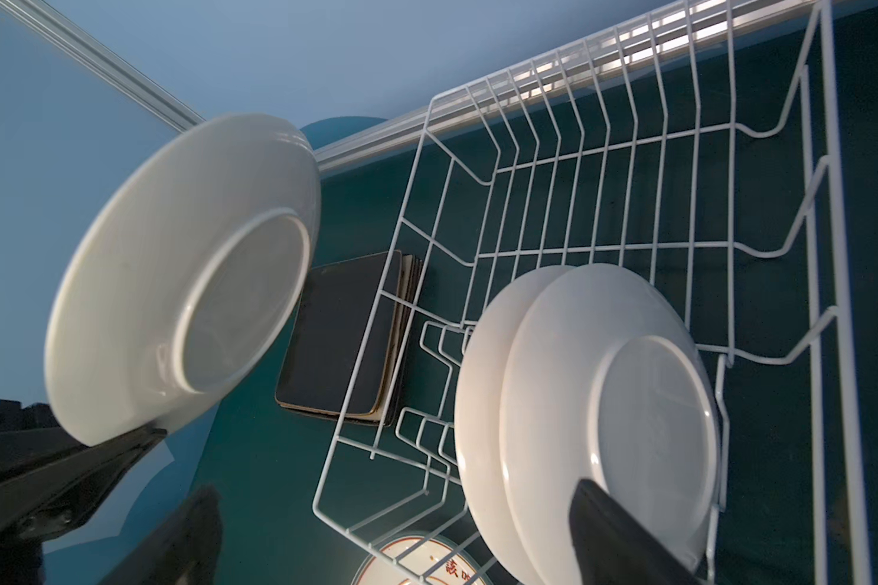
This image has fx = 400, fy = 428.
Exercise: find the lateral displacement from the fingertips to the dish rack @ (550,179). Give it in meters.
0.186 to the right
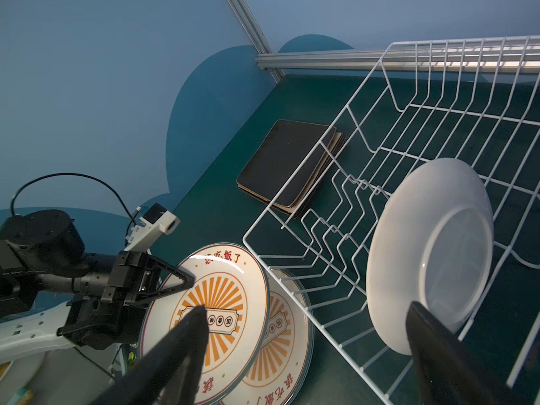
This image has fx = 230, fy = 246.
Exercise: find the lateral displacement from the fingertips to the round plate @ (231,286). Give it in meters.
0.101 to the left
